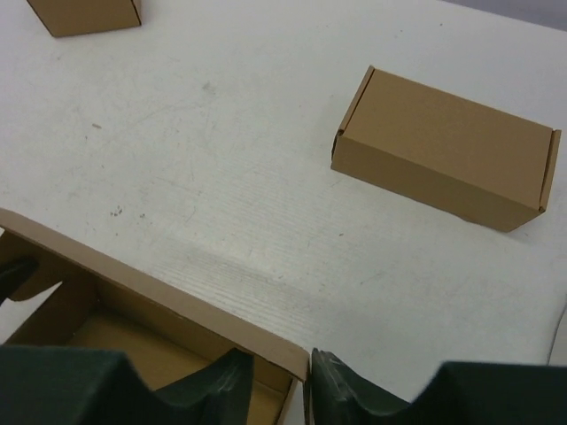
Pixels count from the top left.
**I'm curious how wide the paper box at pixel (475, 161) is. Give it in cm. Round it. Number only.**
10

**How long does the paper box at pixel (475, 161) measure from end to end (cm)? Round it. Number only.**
18

